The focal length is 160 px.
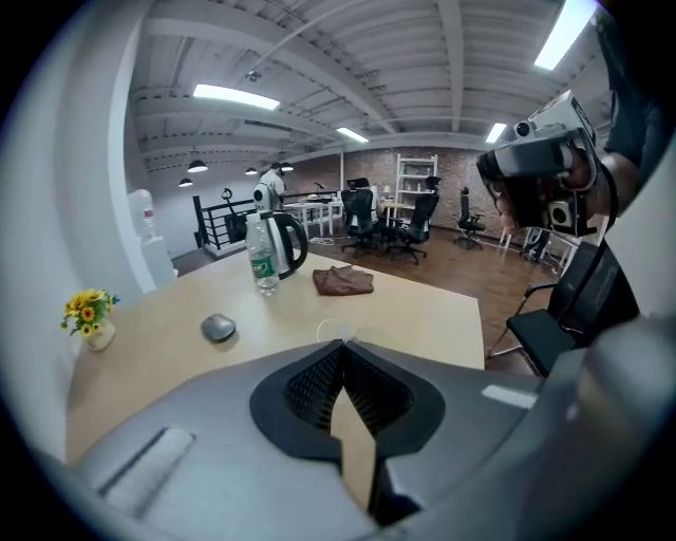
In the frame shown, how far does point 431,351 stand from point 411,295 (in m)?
0.184

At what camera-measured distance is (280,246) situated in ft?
1.609

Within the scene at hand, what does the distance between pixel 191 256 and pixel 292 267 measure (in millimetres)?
4245

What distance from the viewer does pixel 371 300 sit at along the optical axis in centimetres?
41.2

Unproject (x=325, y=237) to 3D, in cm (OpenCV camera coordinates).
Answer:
(-30.5, -67.1, 353.4)

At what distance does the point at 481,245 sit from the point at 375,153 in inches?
154.63

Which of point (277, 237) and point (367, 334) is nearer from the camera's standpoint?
point (367, 334)

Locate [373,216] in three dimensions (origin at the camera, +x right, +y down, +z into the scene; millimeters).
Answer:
(514, -773, 2327)

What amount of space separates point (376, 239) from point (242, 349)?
127.46 inches

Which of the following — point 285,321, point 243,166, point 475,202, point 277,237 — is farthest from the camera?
point 243,166

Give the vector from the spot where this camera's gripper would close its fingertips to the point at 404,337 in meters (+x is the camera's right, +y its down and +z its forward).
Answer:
(0.124, 0.092, 0.189)

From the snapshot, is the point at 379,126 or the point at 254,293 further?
the point at 379,126

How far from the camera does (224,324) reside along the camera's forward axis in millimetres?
301

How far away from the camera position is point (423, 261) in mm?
2356

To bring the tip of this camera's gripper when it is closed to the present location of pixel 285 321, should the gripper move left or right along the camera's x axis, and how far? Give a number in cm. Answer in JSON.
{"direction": "left", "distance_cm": 13.2}

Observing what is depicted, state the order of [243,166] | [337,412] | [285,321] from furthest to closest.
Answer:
[243,166], [285,321], [337,412]

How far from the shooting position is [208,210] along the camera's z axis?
233.5 centimetres

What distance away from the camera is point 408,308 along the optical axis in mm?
379

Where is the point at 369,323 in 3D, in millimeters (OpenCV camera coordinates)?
(66, 126, 339)

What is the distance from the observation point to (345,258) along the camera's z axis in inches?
98.36

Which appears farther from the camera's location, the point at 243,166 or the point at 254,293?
the point at 243,166

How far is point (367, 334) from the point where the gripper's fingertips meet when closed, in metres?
0.227

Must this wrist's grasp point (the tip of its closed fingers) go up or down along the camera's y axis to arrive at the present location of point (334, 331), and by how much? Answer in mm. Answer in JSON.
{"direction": "down", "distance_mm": 81}

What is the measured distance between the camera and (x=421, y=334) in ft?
0.991

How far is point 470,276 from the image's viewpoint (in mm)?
1910

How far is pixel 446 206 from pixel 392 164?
198.7cm

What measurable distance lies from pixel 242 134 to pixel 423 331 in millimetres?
5472
